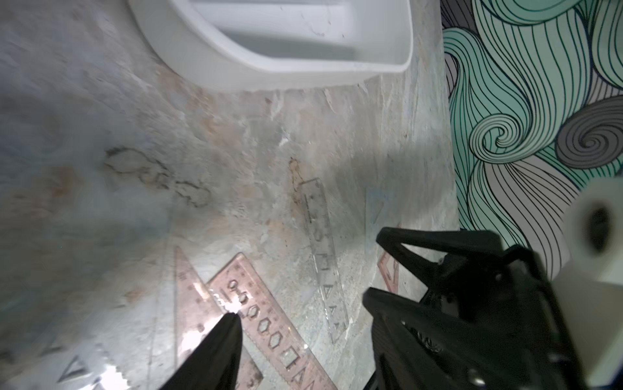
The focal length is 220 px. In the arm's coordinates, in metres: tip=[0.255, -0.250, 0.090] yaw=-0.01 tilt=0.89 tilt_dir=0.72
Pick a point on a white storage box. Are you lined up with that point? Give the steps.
White storage box: pixel (234, 45)
Spot straight below the gripper: (229, 282)
Error right in the image ≈ -0.030 m (as if seen from straight overhead; perspective puts the point's pixel right of the landing spot)
Error up in the image ≈ 0.111 m
Image right, in the arm's axes = (cos(yaw), sin(yaw)) = (cos(-0.01), sin(-0.01)) = (1.000, -0.010)
Image up, in the arm's axes = (-sin(yaw), cos(yaw)) = (0.010, 1.000)
Move = error right × image right + error up × image up = -0.030 × (1.000, -0.010) + 0.111 × (0.010, 1.000) = (-0.029, 0.111) m
New position = tip + move = (0.255, -0.250) + (-0.029, 0.111) = (0.226, -0.139) m
Distance to move = √((-0.029)² + 0.111²) = 0.115 m
Lined up (within 0.02 m)? 0.115 ≥ 0.02, so no
